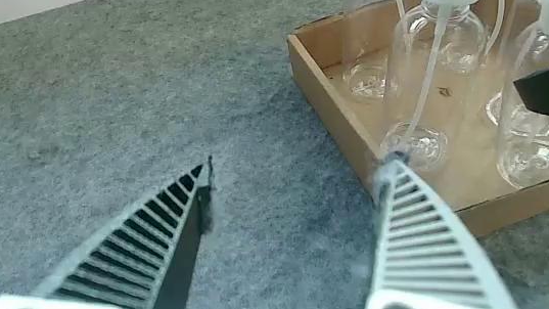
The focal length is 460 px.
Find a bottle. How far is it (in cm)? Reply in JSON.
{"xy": [440, 37], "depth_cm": 20.6}
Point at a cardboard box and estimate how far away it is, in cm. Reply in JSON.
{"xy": [471, 185], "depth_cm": 25.3}
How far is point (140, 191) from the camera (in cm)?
28.8
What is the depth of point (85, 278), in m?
0.087
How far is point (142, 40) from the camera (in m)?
0.400
